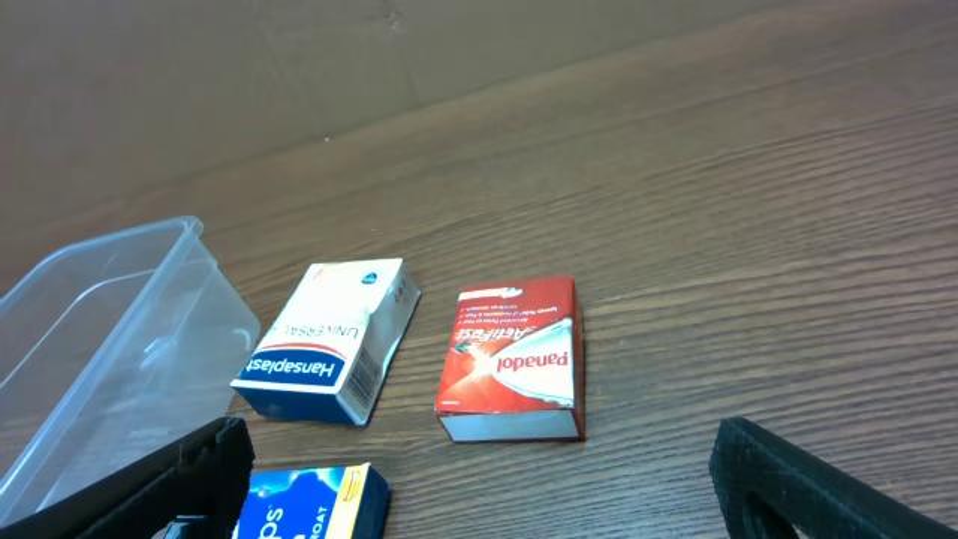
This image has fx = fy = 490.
[INFO] estimated depth of the red box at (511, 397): 23.6 cm
[INFO] required lateral move for the red box: Right
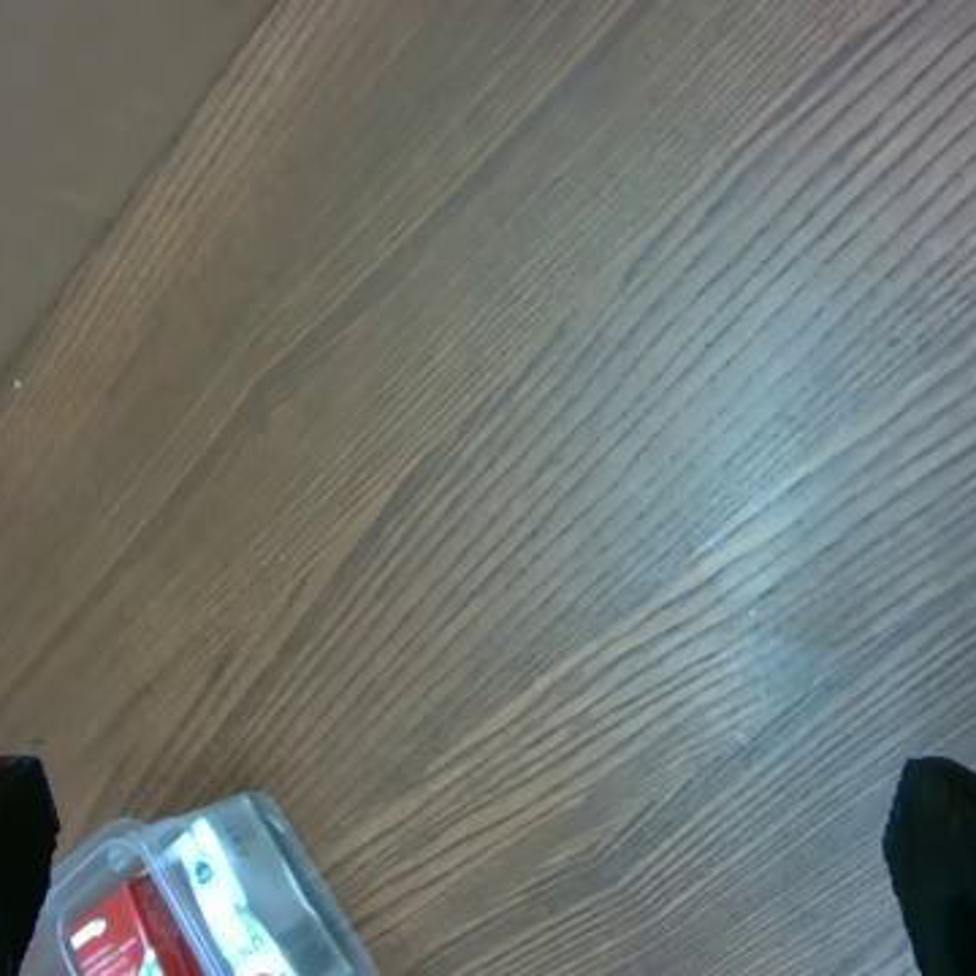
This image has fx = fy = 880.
[INFO] estimated depth of the red box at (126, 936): 43.4 cm
[INFO] required lateral move for the red box: Left
